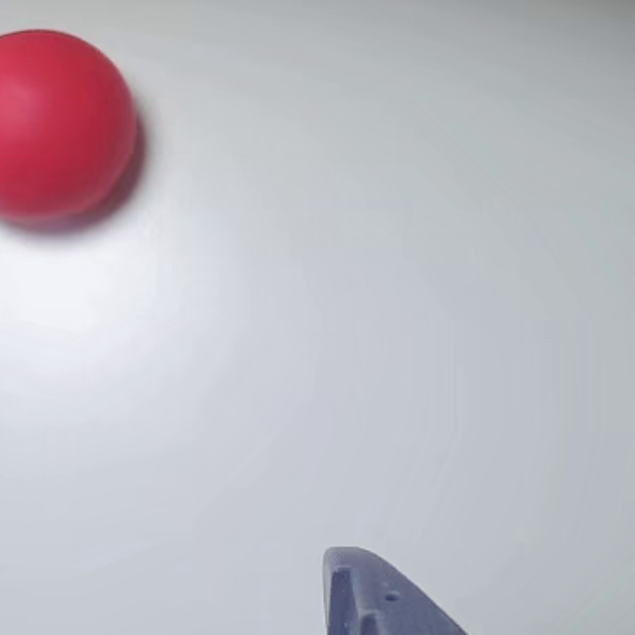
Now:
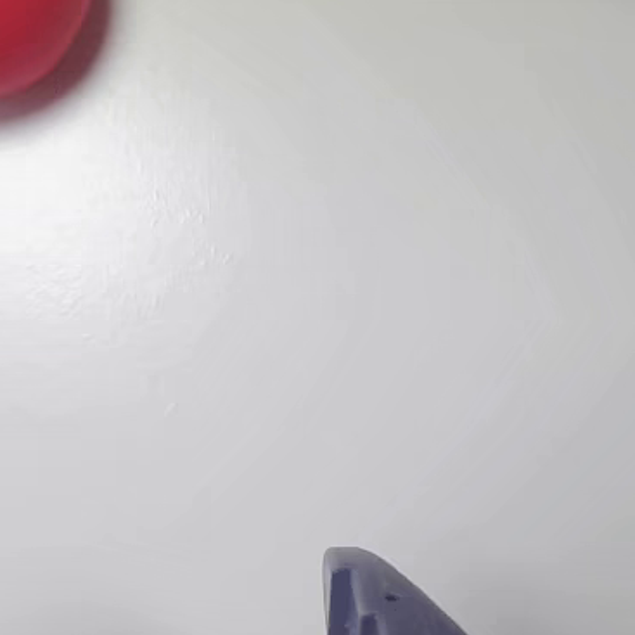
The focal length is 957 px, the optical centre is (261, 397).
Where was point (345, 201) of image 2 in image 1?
[322, 294]
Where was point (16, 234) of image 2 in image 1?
[77, 317]
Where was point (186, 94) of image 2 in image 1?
[203, 212]
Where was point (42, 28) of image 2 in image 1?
[101, 165]
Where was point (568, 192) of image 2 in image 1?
[493, 283]
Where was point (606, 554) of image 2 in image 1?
[526, 559]
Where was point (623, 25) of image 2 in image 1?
[544, 145]
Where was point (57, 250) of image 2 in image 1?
[108, 329]
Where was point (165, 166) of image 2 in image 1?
[188, 268]
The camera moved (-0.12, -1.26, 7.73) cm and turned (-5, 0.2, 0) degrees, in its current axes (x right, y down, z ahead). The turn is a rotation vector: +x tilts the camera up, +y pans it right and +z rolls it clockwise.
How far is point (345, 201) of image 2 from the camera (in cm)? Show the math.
Match in image 1: (322, 294)
Lens distortion: small
Without the rotation = (322, 294) rotated by (5, -0.2, 0) degrees = (319, 209)
Shift in x = 319 - 345 = -26 px
Pixels from centre = 319 - 261 = 58 px
Depth = (focal length × move right - pixels from centre × move ahead) / shift = (957 × (-0.12) - 58 × 7.73) / (-26) = (-114.84 - 448.34) / (-26) = -563.18 / (-26) = 21.7 cm
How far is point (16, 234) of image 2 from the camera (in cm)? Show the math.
Match in image 1: (77, 317)
Lens distortion: too large to triangulate
Estimated depth ≈ 21.7 cm
